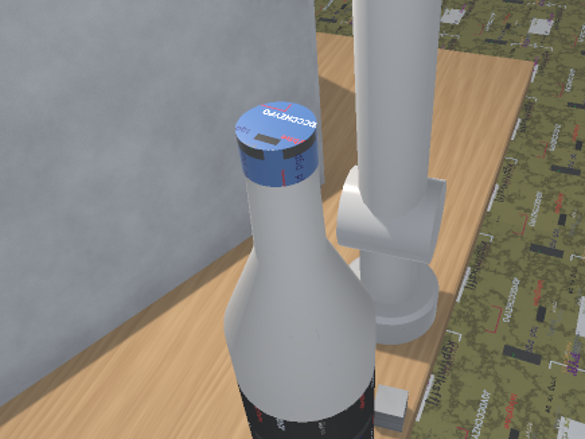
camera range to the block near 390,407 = 45 cm.
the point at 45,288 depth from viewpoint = 47 cm.
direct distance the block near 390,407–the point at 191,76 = 29 cm.
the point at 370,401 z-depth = 33 cm.
